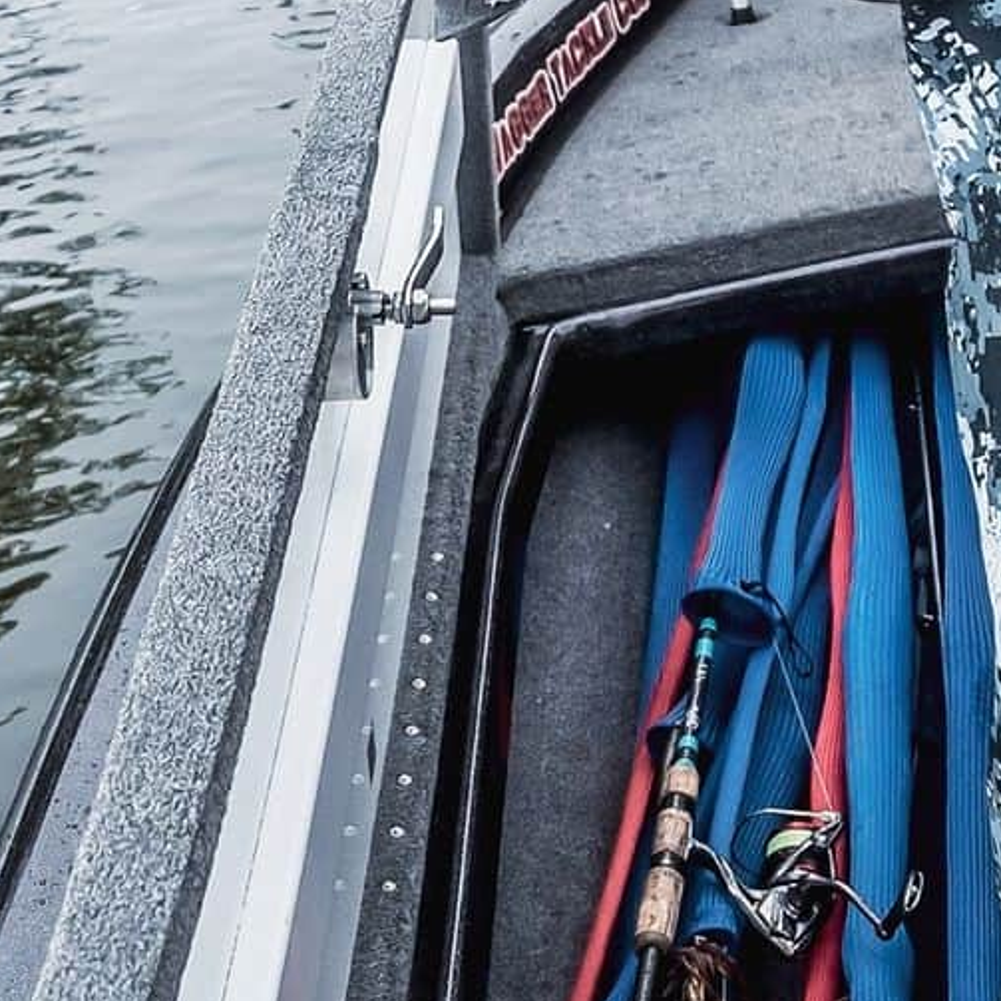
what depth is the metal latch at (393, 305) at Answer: It's 213 cm away.
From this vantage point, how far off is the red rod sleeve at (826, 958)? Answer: About 239 cm from the camera.
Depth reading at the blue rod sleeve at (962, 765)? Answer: Roughly 249 cm.
